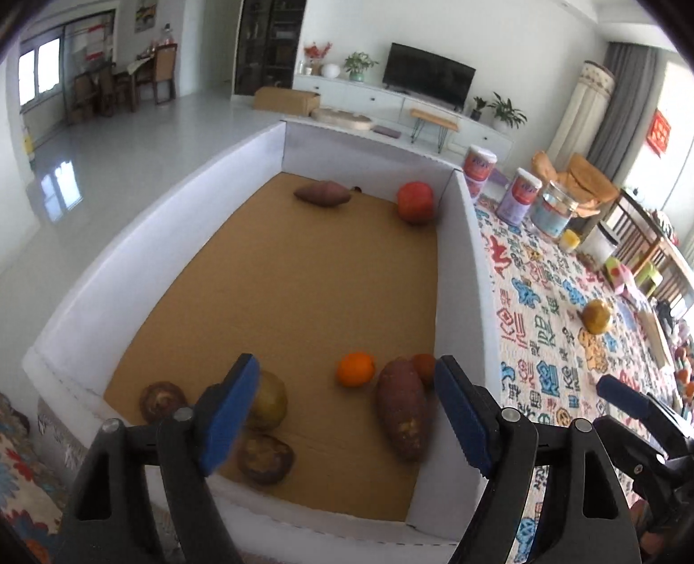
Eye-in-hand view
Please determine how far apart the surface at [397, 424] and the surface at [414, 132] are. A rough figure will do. 277 cm.
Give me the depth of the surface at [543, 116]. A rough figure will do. 194 cm.
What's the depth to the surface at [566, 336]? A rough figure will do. 33 cm.
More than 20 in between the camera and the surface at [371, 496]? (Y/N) N.
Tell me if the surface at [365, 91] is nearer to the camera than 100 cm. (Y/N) N.
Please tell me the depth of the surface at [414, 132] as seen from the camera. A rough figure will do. 238 cm.
